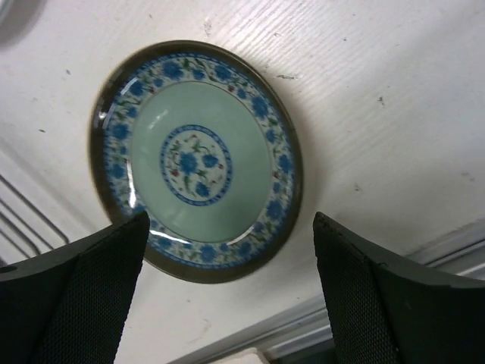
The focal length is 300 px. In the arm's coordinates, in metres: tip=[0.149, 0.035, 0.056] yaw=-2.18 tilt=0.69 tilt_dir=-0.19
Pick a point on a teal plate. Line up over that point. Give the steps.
Teal plate: pixel (194, 147)
Going straight down, the gripper lands at: (253, 197)
Offset right in the image ~ -0.041 m
Offset up in the image ~ 0.029 m
Image right, in the arm's axes = (cos(yaw), sin(yaw)) = (cos(-2.18), sin(-2.18)) = (-0.572, -0.820)
Image up, in the arm's axes = (-sin(yaw), cos(yaw)) = (0.820, -0.572)
Move = offset right * image right + offset up * image up = -0.041 * (-0.572, -0.820) + 0.029 * (0.820, -0.572) = (0.047, 0.017) m
New position = tip + move = (0.149, 0.035) + (0.047, 0.017) = (0.196, 0.052) m
Length of the move = sqrt(0.047**2 + 0.017**2) = 0.050 m
Lined up to begin with (within 0.02 m)? 0.050 >= 0.02, so no
